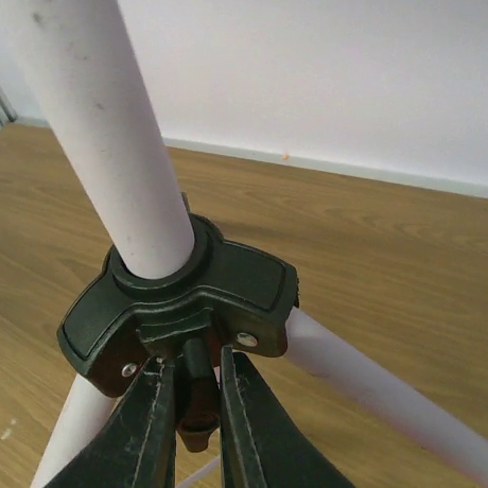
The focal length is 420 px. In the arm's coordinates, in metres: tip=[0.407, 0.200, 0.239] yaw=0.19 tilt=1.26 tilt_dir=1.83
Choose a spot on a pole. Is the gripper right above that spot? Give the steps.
Pole: pixel (317, 350)
Going straight down, the gripper lands at: (197, 377)
Error right in the image ≈ 0.029 m
Error up in the image ≈ 0.011 m
Image right, in the arm's axes = (cos(yaw), sin(yaw)) = (cos(0.19), sin(0.19)) = (0.982, 0.189)
Image up, in the arm's axes = (-sin(yaw), cos(yaw)) = (-0.189, 0.982)
Move = error right × image right + error up × image up = 0.029 × (0.982, 0.189) + 0.011 × (-0.189, 0.982) = (0.026, 0.016) m
New position = tip + move = (0.407, 0.200) + (0.026, 0.016) = (0.433, 0.216) m
Length of the move = √(0.026² + 0.016²) = 0.031 m
Lined up (within 0.02 m)? 0.031 ≥ 0.02, so no
